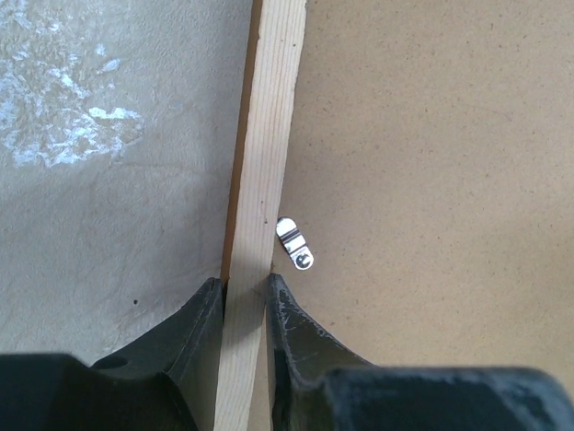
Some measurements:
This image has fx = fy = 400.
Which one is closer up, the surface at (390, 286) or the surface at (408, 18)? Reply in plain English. Comparing the surface at (390, 286) and the surface at (408, 18), the smaller distance from the camera belongs to the surface at (408, 18).
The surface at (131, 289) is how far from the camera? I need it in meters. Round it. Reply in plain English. In camera coordinates, the surface at (131, 289) has a depth of 0.15 metres.
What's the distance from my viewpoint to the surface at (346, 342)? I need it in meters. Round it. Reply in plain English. The surface at (346, 342) sits 0.18 metres from the camera.
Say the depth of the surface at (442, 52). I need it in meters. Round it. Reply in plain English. The surface at (442, 52) appears at a camera distance of 0.16 metres.
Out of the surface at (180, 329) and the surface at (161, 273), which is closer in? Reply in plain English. The surface at (180, 329) and the surface at (161, 273) differ in depth, and the closer of them is the surface at (180, 329).
